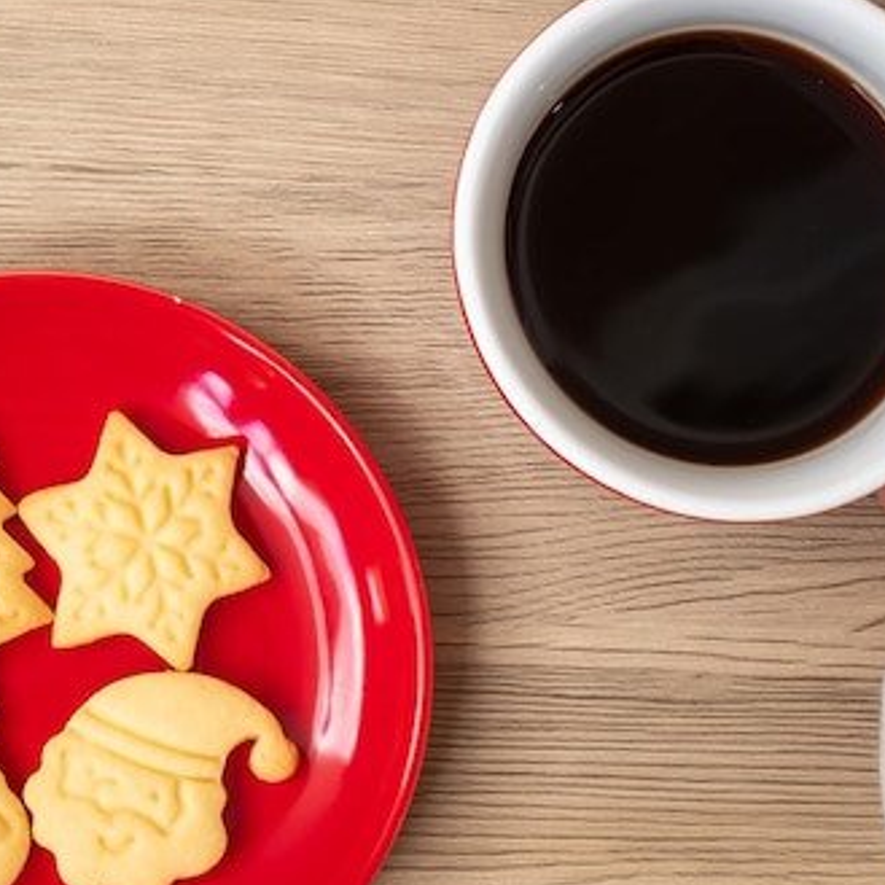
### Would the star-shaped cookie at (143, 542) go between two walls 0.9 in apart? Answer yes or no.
No

